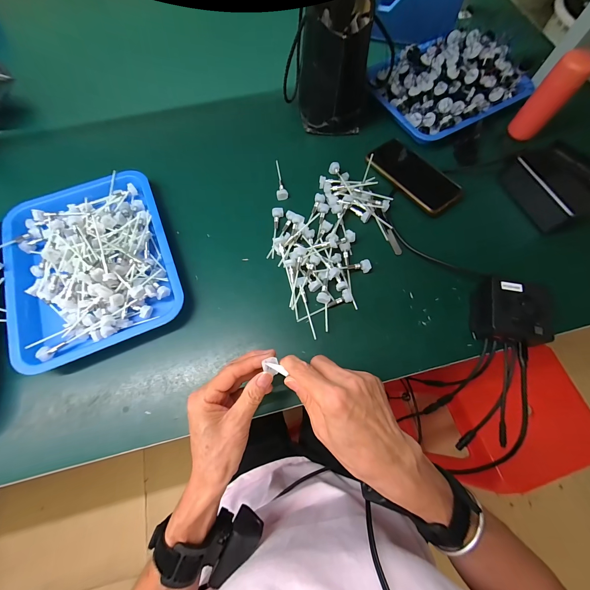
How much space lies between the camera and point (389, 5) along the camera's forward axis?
0.572 metres

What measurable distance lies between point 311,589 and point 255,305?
0.291m

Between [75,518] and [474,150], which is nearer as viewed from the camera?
[474,150]

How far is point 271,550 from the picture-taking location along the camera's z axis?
241 mm

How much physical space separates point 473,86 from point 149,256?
619mm

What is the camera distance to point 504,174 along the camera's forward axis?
457mm

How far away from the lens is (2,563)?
87.8 centimetres

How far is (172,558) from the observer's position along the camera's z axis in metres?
0.227

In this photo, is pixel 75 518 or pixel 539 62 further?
pixel 75 518

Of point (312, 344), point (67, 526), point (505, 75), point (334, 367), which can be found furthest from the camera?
point (67, 526)

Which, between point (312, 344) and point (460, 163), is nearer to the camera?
point (312, 344)

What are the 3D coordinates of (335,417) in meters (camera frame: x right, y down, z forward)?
(0.033, 0.101, 0.215)

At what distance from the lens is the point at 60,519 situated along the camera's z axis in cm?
94.5

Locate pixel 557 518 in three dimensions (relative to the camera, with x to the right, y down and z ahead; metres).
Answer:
(1.013, 0.867, 1.011)

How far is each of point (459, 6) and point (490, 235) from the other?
47.4 centimetres

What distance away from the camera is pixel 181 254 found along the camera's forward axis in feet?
1.368

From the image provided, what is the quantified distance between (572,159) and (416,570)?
666 millimetres

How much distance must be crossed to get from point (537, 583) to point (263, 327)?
0.360 m

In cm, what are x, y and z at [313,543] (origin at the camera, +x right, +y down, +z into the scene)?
(1.8, 23.7, 24.9)

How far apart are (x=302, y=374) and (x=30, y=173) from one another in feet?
2.424

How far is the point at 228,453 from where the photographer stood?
0.774 feet

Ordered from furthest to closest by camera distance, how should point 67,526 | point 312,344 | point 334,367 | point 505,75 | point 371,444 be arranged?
point 67,526
point 505,75
point 312,344
point 334,367
point 371,444

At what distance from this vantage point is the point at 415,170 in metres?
0.489
